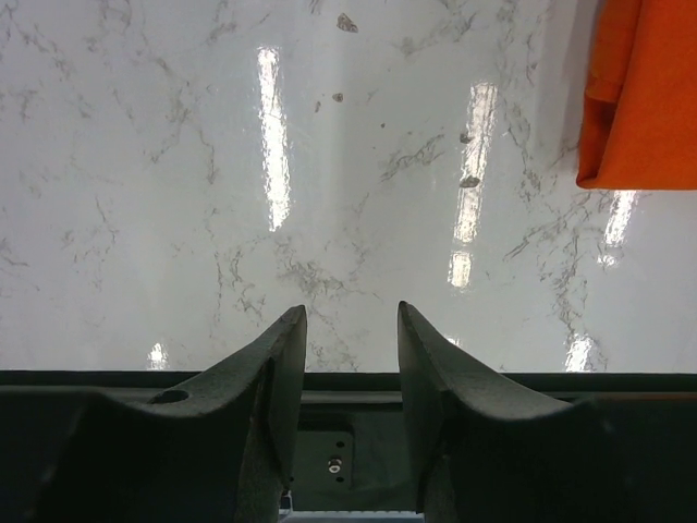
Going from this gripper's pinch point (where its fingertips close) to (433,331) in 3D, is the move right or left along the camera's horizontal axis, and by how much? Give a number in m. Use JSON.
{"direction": "right", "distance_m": 0.023}

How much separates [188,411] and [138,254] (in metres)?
0.23

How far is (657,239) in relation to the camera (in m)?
0.26

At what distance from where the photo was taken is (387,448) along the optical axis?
13.10 inches

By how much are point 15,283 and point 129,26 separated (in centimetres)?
17.7

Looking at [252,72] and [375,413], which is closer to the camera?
[252,72]

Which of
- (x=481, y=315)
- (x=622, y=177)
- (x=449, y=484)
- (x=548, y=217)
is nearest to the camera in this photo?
(x=449, y=484)

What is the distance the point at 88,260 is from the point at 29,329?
7.5 centimetres

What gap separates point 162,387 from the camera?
0.31 meters

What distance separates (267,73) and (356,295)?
0.14m

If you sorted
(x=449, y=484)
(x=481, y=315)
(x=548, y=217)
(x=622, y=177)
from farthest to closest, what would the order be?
(x=481, y=315)
(x=548, y=217)
(x=622, y=177)
(x=449, y=484)

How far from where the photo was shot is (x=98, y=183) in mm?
238

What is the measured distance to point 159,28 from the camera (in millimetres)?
204

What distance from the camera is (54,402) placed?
34 millimetres

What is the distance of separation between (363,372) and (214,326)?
4.23 inches

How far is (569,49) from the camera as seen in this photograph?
0.690 ft

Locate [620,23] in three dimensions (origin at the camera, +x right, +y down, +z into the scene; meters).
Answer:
(0.115, -0.104, 0.183)

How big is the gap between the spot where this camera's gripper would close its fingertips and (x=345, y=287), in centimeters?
12.2

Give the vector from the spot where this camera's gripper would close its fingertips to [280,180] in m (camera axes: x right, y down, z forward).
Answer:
(-0.040, -0.065, 0.090)

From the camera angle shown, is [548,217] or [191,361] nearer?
[548,217]

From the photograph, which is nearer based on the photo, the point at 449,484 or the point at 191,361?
the point at 449,484

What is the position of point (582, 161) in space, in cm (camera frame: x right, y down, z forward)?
(12.0, -5.4, 22.4)

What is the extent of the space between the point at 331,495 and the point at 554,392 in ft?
0.64

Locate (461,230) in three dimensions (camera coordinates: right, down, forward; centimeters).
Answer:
(6.3, -2.0, 25.4)

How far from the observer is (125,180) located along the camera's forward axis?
0.780 ft

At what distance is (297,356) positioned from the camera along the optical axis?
4.85 inches

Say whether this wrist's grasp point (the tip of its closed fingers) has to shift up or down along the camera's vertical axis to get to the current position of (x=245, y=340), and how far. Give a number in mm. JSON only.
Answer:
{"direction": "down", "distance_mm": 34}
